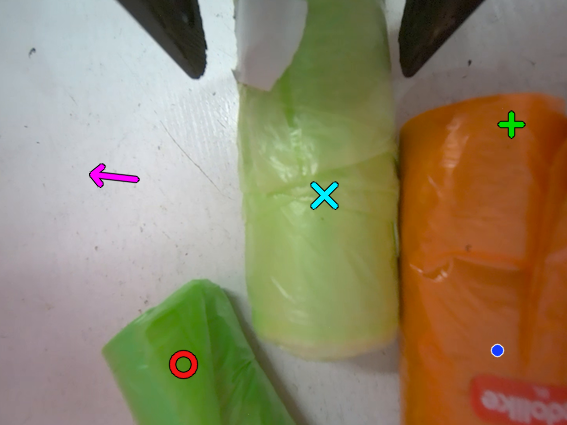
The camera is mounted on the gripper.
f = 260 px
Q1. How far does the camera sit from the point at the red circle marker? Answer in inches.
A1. 3.5 in.

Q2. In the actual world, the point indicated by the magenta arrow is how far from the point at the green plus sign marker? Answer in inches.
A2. 7.7 in or so.

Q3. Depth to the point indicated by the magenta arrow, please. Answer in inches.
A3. Its depth is about 6.4 in.

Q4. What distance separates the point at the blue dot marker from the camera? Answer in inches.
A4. Looks like 2.2 in.

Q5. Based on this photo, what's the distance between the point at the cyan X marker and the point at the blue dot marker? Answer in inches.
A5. Best guess: 2.1 in.

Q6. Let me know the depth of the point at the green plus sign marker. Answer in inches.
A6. About 2.2 in.

